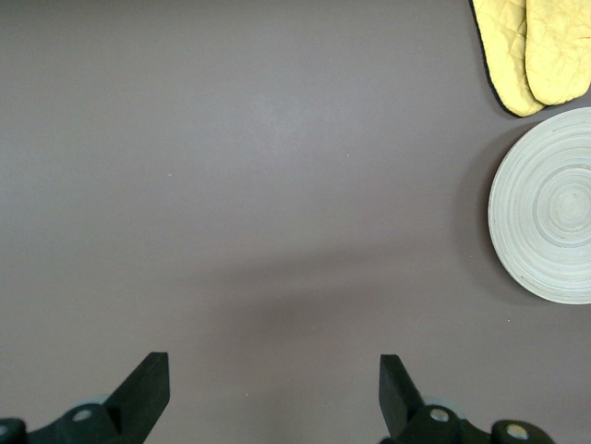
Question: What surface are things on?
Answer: A plain grey surface

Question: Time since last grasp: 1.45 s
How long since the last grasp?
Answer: It has been 1.45 s since the last grasp.

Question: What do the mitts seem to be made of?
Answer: Quilted fabric

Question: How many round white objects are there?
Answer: Just one

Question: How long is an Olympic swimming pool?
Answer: 50 metres

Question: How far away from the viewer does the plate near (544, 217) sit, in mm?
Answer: around 562 mm

